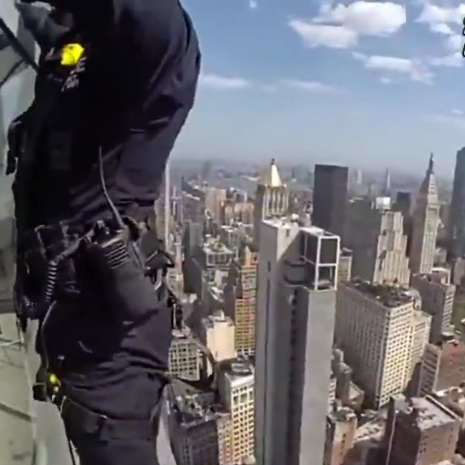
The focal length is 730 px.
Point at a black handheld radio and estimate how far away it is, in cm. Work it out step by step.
Position in the image: (121, 272)
Edges: (99, 221), (140, 318)
Size in the image = sqrt((140 - 99)**2 + (318 - 221)**2) = 105 px
Physical size ~ 24.0 cm
Depth = focal length * physical size / size in the image = 730 * 24.0 / 105 = 166.9 cm
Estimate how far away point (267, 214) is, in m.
2.35
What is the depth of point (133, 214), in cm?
172.8
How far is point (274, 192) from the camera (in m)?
2.31
